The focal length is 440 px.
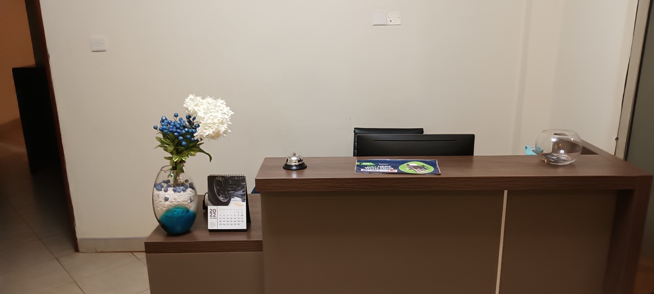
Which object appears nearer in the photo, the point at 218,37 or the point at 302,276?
the point at 302,276

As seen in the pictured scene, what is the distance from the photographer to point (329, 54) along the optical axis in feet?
9.92

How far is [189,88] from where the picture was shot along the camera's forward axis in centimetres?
306

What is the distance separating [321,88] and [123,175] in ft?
5.10

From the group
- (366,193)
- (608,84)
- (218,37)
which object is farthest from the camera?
(218,37)

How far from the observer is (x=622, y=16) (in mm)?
2238

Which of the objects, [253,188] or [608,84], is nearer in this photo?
[608,84]

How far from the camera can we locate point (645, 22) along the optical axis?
2.15m

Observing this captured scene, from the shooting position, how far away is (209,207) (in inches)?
70.5

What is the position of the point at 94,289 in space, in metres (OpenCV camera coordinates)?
(-1.48, 0.91, 2.83)

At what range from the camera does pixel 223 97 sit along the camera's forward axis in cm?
309

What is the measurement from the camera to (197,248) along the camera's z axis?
5.65 ft

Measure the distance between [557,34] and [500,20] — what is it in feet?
1.27

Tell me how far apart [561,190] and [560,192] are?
0.02 m

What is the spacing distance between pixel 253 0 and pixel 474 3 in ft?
4.82

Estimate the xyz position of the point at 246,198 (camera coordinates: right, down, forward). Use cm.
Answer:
(-33, 21, 182)

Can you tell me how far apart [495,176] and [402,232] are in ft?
1.31

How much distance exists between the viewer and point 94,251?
10.9 ft

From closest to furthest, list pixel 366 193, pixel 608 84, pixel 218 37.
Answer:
1. pixel 366 193
2. pixel 608 84
3. pixel 218 37

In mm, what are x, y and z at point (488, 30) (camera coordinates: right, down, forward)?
(1095, -788, 3004)

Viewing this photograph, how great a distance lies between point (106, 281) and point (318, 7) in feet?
7.51

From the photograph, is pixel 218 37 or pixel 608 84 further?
pixel 218 37

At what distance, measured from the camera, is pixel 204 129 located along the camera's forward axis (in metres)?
1.70
